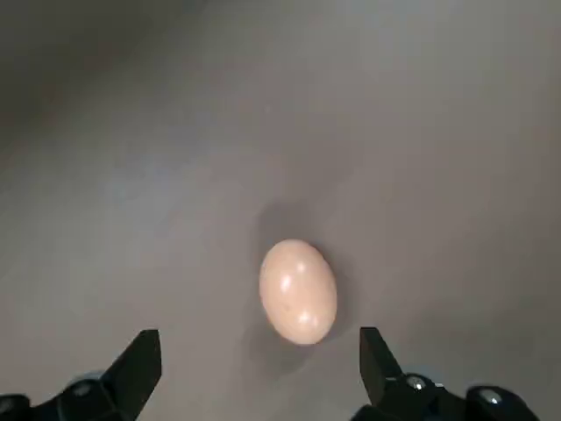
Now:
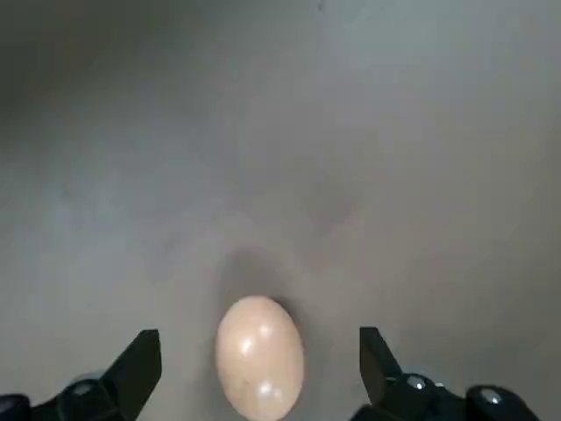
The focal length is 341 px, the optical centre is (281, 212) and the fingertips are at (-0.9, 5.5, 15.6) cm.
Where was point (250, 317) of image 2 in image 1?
[287, 255]
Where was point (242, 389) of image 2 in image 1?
[284, 315]
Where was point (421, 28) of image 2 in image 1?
out of view
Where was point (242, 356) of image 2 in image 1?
[282, 287]
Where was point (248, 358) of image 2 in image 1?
[288, 289]
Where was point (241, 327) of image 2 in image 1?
[280, 263]
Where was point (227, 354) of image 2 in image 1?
[270, 284]
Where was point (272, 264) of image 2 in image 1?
[301, 212]
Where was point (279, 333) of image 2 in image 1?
[313, 268]
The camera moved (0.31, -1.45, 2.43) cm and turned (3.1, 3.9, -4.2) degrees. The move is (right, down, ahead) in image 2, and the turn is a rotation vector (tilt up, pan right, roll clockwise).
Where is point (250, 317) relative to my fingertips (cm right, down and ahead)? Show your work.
In image 1: (287, 255)
Lens distortion: small
With the camera's turn undone = (287, 255) rotated by (-3.1, -3.9, 4.2) degrees = (260, 273)
Disparity in y = 273 - 317 = -44 px
Pixels from centre = 273 - 212 = 61 px
Depth = (focal length * move down - pixels from centre * move ahead) / disparity = (341 * (-1.45) - 61 * 2.43) / (-44) = (-494.45 - 148.23) / (-44) = -642.68 / (-44) = 14.6 cm
Right of the camera = (x - centre x) * depth / focal length = (250 - 281) * 14.6 / 341 = -1.3 cm
Down from the camera = (y - centre y) * depth / focal length = (317 - 212) * 14.6 / 341 = 4.5 cm
Offset = (right, down, depth) - fingertips = (-1.3, 4.5, 14.6) - (-0.9, 5.5, 15.6) = (-0.4, -1.0, -1.0) cm
Between the fingers? maybe
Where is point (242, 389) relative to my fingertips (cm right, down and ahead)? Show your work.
In image 1: (284, 315)
Lens distortion: small
With the camera's turn undone = (284, 315) rotated by (-3.1, -3.9, 4.2) degrees = (252, 335)
Disparity in y = 335 - 389 = -54 px
Pixels from centre = 335 - 212 = 123 px
Depth = (focal length * move down - pixels from centre * move ahead) / disparity = (341 * (-1.45) - 123 * 2.43) / (-54) = (-494.45 - 298.89) / (-54) = -793.34 / (-54) = 14.7 cm
Right of the camera = (x - centre x) * depth / focal length = (242 - 281) * 14.7 / 341 = -1.7 cm
Down from the camera = (y - centre y) * depth / focal length = (389 - 212) * 14.7 / 341 = 7.6 cm
Offset = (right, down, depth) - fingertips = (-1.7, 7.6, 14.7) - (-0.9, 5.5, 15.6) = (-0.8, 2.1, -0.9) cm
Between the fingers? no
